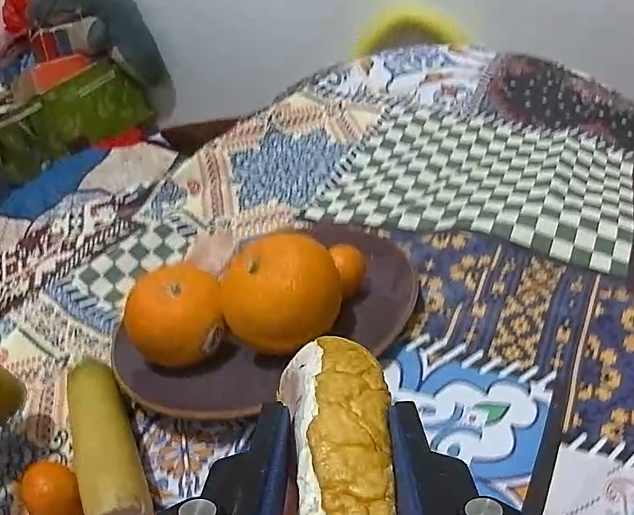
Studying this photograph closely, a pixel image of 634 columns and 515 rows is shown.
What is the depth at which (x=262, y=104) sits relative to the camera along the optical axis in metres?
1.631

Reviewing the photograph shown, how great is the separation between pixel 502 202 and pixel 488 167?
7.1cm

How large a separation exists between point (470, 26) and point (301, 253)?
124.3 centimetres

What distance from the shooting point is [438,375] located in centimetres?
23.4

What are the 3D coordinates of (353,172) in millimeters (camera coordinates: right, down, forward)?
(34, -79, 456)

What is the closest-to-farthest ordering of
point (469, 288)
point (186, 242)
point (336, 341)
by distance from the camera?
point (336, 341) → point (469, 288) → point (186, 242)

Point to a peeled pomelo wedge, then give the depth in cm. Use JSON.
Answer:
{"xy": [348, 473], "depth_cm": 9.7}

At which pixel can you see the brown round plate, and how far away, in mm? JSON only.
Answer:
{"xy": [395, 281], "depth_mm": 293}

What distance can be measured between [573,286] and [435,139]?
246 millimetres

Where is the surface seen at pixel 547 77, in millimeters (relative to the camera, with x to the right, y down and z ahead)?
(267, -217, 510)

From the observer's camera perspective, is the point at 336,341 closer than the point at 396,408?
No

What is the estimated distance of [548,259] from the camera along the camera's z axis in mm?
309

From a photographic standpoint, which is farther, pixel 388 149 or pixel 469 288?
pixel 388 149

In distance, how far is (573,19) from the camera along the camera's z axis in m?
1.093

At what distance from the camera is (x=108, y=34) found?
1467 mm

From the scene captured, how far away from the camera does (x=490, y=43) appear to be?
1.236m

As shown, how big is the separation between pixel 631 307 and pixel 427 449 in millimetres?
202

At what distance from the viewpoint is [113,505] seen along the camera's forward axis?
182mm

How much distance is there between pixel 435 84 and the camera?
1.727 feet
